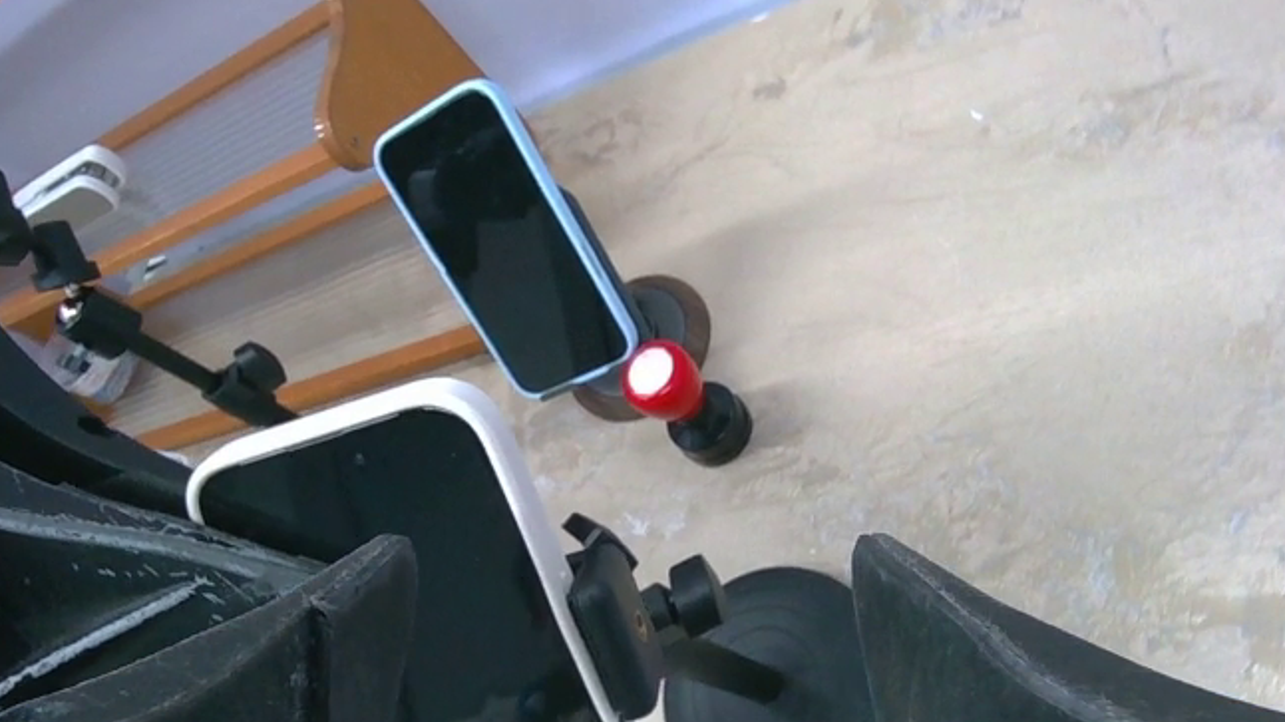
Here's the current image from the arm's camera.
Input: If a gripper carried one of them right in front of its camera, which would leave less of the scene visible, the phone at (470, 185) or the red knob? Format: JSON
Output: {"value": "the phone"}
Input: For a close-range photo scan at the same distance, which of the red knob or the phone would take more shots to cover completely? Format: JSON
Output: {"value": "the phone"}
